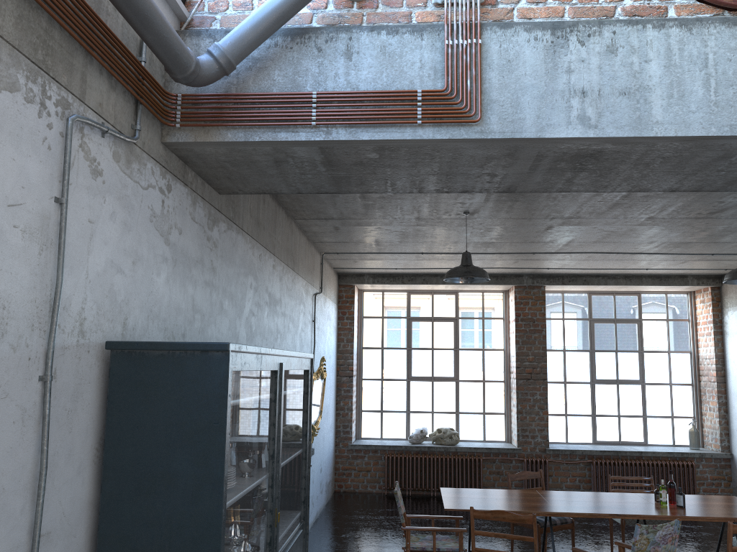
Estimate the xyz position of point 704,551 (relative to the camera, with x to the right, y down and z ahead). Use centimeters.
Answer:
(414, 340, 787)

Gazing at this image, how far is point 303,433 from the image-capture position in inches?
193

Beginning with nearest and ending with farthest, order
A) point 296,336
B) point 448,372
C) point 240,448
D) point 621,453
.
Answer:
point 240,448, point 296,336, point 621,453, point 448,372

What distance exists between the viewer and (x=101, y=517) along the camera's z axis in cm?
276

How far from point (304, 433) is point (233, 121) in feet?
8.28

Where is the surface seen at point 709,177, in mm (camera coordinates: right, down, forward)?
(2164, -628, 4053)

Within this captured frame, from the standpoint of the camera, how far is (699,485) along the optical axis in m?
10.9

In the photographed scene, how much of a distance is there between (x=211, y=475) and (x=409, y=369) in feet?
31.8

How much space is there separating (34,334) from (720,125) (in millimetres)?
3392

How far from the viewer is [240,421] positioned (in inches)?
124

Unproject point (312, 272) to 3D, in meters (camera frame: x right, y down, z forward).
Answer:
(-0.77, -0.04, 8.85)

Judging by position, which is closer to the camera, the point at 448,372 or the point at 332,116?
the point at 332,116

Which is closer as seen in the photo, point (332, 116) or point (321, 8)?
point (332, 116)

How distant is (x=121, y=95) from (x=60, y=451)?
5.46ft

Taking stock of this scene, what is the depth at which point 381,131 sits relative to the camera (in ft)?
11.4

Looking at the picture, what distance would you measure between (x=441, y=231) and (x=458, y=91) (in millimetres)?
4548

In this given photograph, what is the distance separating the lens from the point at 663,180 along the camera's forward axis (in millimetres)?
4143

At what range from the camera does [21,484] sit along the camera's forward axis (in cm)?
232

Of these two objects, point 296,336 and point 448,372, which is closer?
point 296,336

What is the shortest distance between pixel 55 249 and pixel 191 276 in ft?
5.08

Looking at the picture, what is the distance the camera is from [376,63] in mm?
3536

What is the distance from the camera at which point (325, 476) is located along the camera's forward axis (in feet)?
33.5

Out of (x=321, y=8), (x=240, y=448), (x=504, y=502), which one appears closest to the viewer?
(x=240, y=448)
